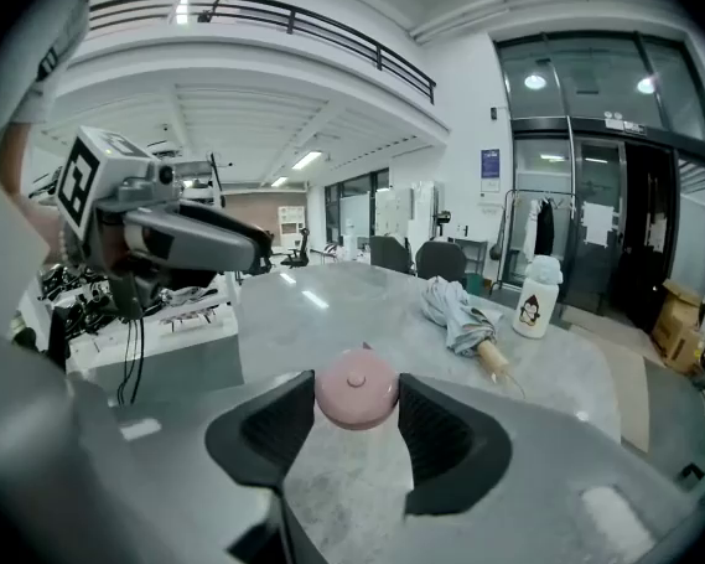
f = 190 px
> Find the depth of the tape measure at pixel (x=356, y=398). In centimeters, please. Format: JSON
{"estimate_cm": 8.9}
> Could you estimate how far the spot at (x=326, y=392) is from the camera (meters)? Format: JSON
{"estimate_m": 0.092}
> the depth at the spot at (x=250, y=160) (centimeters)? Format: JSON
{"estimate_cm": 355.2}
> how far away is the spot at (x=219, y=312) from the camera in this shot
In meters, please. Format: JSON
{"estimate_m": 2.113}
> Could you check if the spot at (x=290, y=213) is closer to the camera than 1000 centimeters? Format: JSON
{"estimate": true}
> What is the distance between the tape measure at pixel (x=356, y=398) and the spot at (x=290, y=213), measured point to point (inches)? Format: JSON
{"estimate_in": 229.4}
